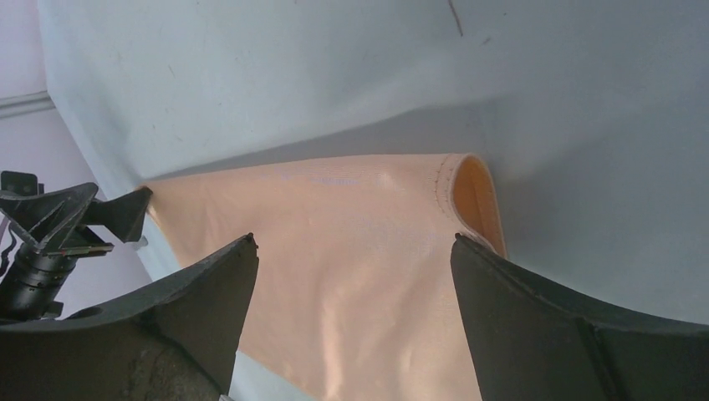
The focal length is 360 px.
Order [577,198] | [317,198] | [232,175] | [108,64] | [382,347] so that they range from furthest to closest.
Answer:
[108,64] > [232,175] > [382,347] > [317,198] > [577,198]

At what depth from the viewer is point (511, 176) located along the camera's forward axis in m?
0.125

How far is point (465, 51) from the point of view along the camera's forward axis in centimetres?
11.8

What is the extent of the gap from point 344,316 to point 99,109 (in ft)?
1.534

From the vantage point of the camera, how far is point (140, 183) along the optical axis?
0.500 meters

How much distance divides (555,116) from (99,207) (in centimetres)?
55.0

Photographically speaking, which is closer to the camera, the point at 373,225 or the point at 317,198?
the point at 373,225

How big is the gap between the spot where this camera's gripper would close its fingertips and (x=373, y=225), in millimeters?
39

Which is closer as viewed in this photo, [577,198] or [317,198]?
[577,198]

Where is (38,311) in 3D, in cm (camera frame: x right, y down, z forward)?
(-38.9, 13.5, 43.4)

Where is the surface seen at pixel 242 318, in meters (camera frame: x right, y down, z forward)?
(-0.041, 0.042, 0.128)

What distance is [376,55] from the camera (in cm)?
14.3

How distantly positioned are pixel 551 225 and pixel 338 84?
10.5 centimetres

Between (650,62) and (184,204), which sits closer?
(650,62)

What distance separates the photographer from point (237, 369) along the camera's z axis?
0.556 m

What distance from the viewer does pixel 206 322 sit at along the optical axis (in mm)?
97

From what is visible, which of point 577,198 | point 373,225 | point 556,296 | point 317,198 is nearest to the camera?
point 556,296

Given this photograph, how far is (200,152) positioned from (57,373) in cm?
27.7

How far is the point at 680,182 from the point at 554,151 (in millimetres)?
31

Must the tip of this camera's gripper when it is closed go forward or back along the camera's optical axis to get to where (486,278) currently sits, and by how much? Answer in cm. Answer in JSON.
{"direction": "back", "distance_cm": 4.0}

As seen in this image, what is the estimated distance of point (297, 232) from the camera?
245mm

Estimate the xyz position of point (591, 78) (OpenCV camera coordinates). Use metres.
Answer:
(0.064, -0.033, 0.098)

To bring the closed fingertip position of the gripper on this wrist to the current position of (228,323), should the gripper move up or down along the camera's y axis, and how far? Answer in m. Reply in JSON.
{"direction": "down", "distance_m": 0.022}

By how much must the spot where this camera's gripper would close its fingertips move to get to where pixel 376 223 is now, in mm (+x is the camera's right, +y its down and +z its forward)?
(11, -5, 35)

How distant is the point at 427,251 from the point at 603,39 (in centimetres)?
10.4

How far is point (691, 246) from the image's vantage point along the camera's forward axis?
97 mm

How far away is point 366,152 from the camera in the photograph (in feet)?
0.554
